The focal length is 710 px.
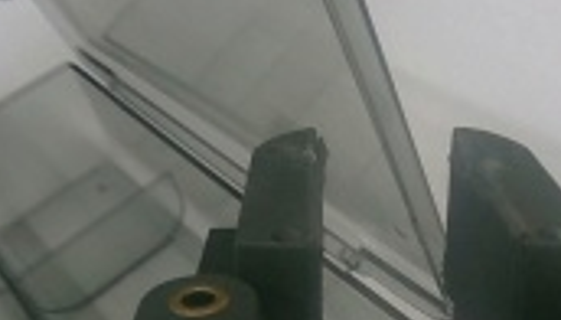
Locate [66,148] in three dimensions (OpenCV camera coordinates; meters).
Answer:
(-0.079, -0.004, 0.271)

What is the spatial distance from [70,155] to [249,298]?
0.21 metres

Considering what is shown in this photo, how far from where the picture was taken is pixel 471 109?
0.850 ft

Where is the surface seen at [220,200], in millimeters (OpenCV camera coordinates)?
(-21, 15, 251)

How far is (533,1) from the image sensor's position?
0.30 m

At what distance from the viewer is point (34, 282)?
246mm

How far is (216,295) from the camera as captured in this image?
7.5cm

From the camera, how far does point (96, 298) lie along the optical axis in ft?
0.77

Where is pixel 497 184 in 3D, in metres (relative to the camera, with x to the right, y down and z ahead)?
(0.027, 0.003, 0.086)

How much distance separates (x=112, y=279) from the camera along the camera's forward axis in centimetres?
23.9

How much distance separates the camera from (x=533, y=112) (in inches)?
9.84

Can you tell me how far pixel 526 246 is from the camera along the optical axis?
73mm

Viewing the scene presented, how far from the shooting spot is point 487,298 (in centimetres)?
8.2
